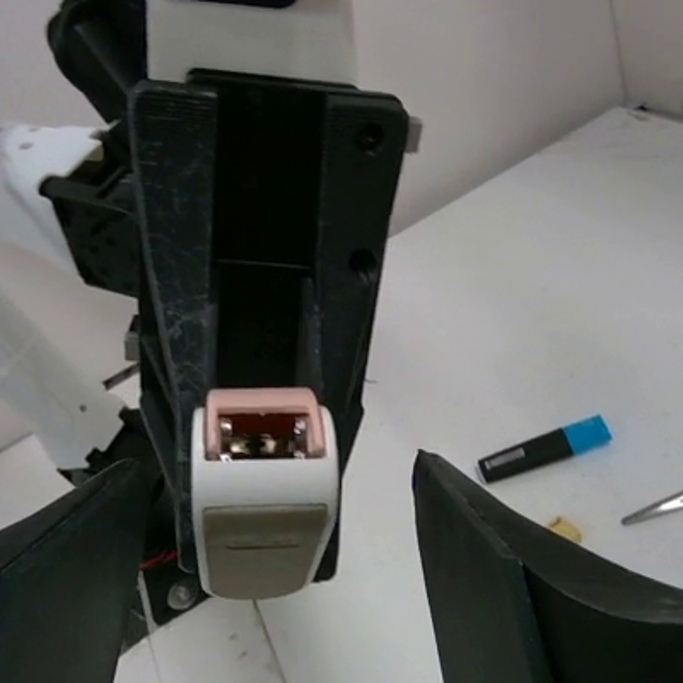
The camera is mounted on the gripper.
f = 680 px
Query: remaining end effector advance to the blue-capped marker at (x=579, y=437) in cm?
Result: 22.9 cm
Query: Which direction and how far sideways to align the fingertips with the blue-capped marker at (x=579, y=437) in cm?
Result: 22.6 cm right
